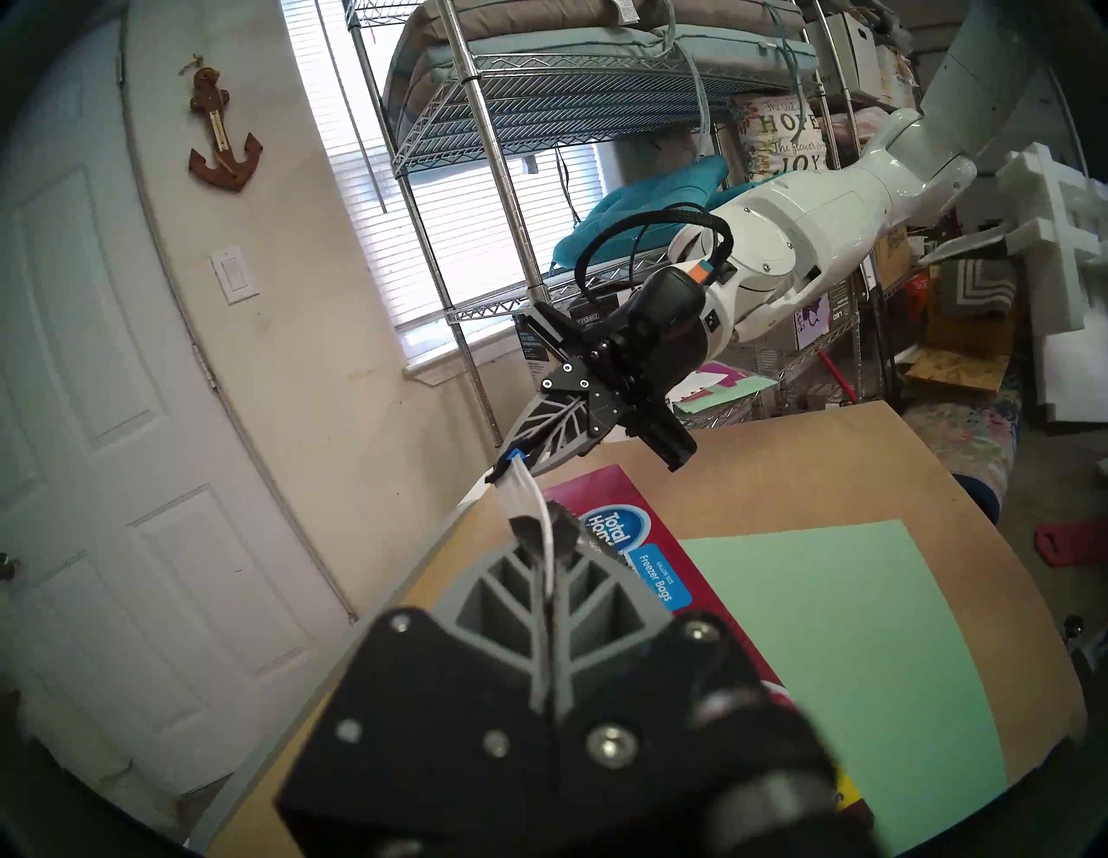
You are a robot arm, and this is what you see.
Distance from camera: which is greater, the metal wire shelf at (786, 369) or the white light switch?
The metal wire shelf.
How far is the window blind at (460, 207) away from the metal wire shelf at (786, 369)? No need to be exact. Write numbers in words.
One hundred one centimetres.
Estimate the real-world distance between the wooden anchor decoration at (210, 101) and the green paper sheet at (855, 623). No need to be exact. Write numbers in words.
One hundred twenty-nine centimetres.
